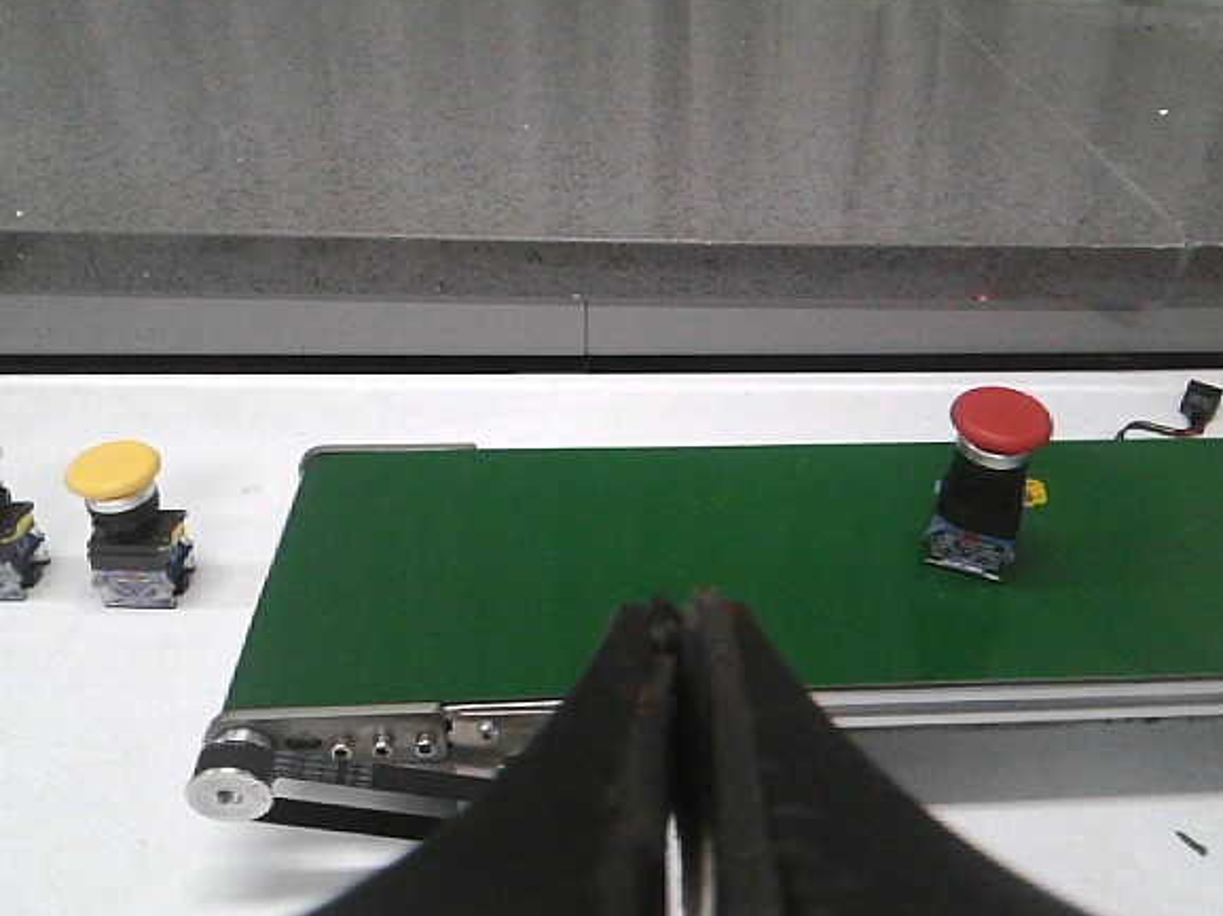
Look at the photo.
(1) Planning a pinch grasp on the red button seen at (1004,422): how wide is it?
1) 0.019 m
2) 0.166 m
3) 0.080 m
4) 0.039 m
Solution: 4) 0.039 m
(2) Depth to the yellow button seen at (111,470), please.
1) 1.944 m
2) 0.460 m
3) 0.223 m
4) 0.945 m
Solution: 2) 0.460 m
